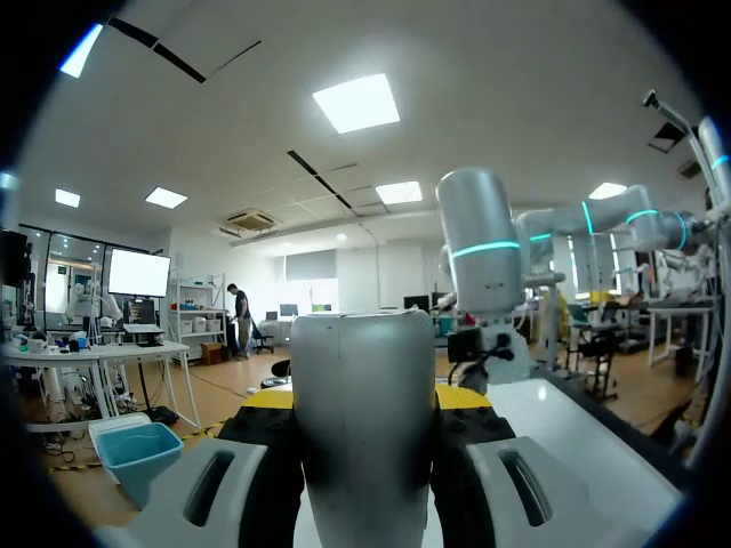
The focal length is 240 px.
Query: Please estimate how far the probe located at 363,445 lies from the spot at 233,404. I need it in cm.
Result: About 274.2 centimetres
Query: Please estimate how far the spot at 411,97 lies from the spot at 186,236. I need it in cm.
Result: About 461.8 centimetres
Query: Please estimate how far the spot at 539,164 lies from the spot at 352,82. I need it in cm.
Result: About 248.6 centimetres
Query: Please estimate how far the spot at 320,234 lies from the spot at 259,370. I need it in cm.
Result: About 280.6 centimetres
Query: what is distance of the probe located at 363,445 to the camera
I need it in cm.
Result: About 6.5 centimetres
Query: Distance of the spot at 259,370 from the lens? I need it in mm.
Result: About 3444 millimetres
